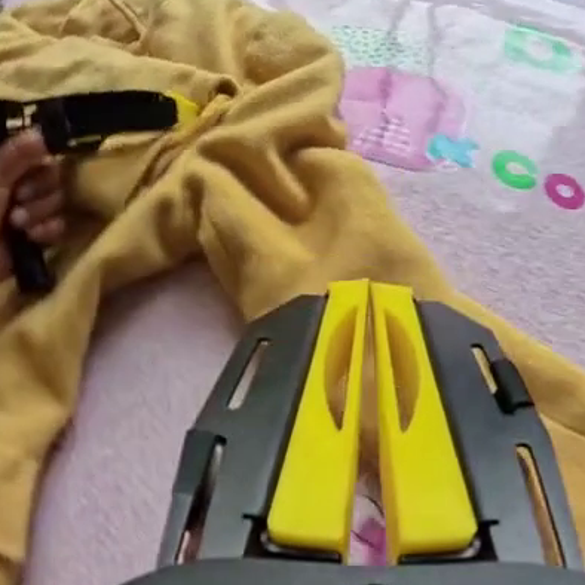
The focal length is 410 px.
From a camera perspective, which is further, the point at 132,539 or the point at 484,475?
the point at 132,539

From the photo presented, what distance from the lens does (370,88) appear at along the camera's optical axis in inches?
14.60

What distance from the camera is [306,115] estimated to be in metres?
0.294

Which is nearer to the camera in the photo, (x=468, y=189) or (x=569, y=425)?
(x=569, y=425)

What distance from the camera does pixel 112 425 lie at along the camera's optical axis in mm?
271

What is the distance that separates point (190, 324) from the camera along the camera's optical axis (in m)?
0.292

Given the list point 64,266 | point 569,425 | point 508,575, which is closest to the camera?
point 508,575

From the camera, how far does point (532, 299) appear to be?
0.266 m

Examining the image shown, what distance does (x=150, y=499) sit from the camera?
247mm

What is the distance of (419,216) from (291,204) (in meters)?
0.103

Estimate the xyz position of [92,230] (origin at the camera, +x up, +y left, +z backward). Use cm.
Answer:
(4.7, 16.0, -31.3)

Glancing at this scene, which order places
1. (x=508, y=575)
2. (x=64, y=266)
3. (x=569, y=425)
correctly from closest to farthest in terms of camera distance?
(x=508, y=575)
(x=569, y=425)
(x=64, y=266)

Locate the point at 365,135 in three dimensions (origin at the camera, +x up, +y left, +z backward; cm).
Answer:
(13.8, -6.2, -34.4)

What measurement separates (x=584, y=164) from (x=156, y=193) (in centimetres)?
36.6

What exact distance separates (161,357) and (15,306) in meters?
0.128

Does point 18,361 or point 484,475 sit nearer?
point 484,475

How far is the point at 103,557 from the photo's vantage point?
0.768 ft

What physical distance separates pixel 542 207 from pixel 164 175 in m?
0.300

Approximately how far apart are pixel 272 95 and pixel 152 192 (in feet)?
0.389

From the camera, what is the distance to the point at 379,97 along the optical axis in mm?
364

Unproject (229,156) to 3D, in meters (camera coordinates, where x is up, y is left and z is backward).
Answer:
(0.096, 0.047, -0.289)

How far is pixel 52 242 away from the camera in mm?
290

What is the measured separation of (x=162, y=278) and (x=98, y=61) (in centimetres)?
26.1
